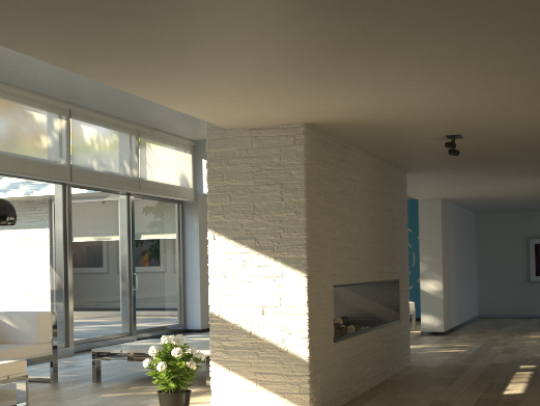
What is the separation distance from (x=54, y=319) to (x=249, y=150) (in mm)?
3130

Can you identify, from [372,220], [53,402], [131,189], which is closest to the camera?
[53,402]

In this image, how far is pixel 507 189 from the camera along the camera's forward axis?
12101mm

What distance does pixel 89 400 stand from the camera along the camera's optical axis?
7.06m

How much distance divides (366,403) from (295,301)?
1303 millimetres

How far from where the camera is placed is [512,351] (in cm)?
1085

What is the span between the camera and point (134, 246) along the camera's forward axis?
12.8 metres

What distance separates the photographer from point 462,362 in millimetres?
9639

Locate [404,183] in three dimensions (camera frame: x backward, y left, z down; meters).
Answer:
(-9.45, -1.34, -0.19)

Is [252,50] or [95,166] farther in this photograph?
[95,166]

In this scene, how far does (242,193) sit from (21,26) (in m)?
2.87

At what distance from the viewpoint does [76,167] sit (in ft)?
36.4

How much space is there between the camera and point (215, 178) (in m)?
6.23

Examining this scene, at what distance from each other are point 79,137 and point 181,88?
264 inches

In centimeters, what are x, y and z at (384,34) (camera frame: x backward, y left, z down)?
(-384, -46, -68)

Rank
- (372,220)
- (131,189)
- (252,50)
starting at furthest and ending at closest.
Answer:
(131,189), (372,220), (252,50)

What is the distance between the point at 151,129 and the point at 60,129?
8.17ft

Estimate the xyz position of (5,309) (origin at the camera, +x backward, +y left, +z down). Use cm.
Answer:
(-964, 284, 115)

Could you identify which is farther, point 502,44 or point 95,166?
point 95,166

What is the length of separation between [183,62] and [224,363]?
2.59m

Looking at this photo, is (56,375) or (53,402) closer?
(53,402)

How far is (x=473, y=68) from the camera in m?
4.56

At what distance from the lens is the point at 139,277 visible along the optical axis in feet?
43.2
